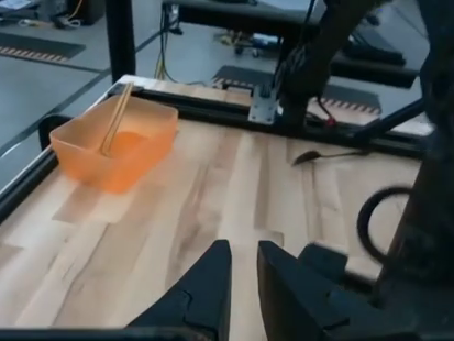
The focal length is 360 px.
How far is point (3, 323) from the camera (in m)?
0.346
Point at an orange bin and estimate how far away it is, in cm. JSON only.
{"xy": [110, 172], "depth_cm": 49.5}
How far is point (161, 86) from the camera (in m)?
0.824
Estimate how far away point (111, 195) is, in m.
0.515
